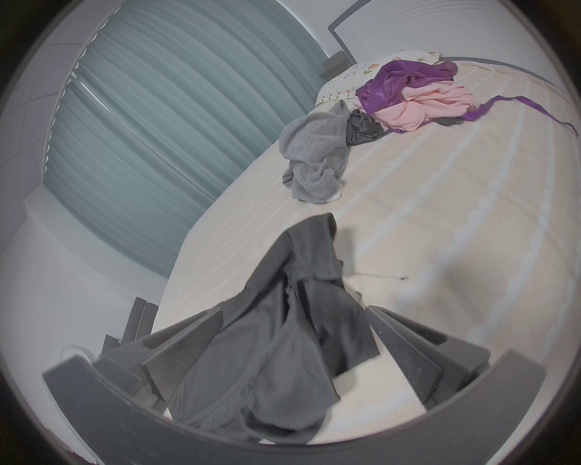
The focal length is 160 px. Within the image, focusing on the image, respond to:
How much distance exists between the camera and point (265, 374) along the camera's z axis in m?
0.16

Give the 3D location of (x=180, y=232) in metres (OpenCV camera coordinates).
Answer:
(-1.270, -0.011, 1.600)

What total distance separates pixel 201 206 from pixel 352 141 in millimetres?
1581

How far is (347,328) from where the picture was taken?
14.1 centimetres

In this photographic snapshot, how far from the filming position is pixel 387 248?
0.535ft

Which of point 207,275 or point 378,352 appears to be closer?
point 378,352

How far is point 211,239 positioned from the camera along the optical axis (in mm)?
631

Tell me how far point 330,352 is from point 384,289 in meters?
0.09

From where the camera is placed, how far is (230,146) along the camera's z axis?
1.22 meters

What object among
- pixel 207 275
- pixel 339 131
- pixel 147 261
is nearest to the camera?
pixel 339 131

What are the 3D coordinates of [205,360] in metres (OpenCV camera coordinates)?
(-0.169, 0.252, 0.234)

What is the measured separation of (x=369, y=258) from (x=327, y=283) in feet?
0.19

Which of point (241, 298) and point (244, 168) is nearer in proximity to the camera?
point (241, 298)

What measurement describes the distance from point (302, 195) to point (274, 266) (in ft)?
0.51

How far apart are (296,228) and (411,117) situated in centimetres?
32.1

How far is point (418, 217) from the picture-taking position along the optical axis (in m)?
0.15

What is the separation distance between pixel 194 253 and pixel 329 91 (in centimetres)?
117.1

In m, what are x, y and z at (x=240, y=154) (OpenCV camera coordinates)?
(-0.449, -0.701, 1.286)

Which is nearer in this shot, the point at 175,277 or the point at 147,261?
the point at 175,277

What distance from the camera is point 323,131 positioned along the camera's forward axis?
290 mm

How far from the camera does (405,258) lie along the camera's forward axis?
0.468 ft

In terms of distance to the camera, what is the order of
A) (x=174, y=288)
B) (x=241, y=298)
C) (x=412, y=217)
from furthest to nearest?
(x=174, y=288)
(x=241, y=298)
(x=412, y=217)

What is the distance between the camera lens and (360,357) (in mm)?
117
